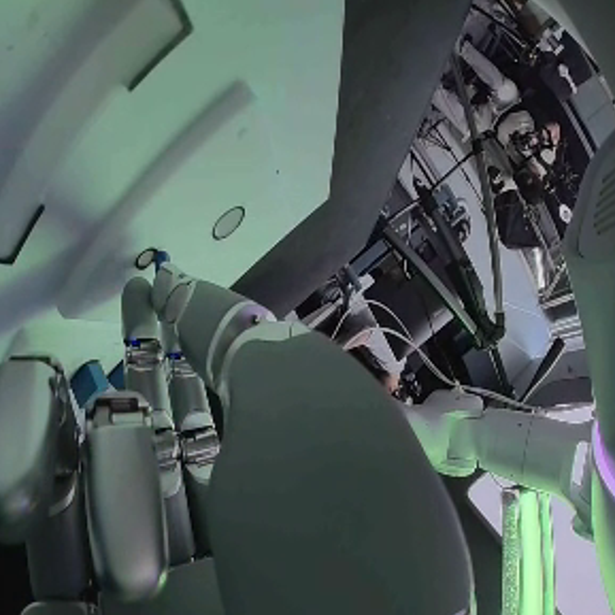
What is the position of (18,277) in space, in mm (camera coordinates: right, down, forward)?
(-105, -16, 71)

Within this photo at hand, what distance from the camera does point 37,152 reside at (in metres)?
0.05

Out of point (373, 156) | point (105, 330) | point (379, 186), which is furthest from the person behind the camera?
point (379, 186)

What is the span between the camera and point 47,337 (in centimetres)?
10.4

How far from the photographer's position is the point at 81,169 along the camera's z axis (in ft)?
0.23

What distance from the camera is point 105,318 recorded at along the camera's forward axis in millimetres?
132

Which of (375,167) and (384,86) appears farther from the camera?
(375,167)

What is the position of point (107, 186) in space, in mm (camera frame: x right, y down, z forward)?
(-68, -39, 84)

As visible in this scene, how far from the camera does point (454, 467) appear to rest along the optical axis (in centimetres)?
43.3

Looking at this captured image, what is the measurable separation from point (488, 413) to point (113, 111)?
54.6cm

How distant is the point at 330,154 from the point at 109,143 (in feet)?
0.52

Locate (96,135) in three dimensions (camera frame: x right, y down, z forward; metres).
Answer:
(-0.059, -0.046, 0.067)

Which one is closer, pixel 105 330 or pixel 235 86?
pixel 235 86

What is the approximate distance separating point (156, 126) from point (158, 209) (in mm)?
33

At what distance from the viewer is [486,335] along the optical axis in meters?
0.69

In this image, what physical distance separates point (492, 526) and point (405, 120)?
8.013ft

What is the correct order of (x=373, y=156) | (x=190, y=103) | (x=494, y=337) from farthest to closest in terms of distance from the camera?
(x=494, y=337) → (x=373, y=156) → (x=190, y=103)

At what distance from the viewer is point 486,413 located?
43.3 cm

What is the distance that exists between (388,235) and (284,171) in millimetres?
530

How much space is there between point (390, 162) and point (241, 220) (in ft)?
0.73

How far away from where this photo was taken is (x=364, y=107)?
193 mm

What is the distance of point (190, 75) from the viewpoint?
0.269ft

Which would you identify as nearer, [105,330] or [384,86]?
[105,330]
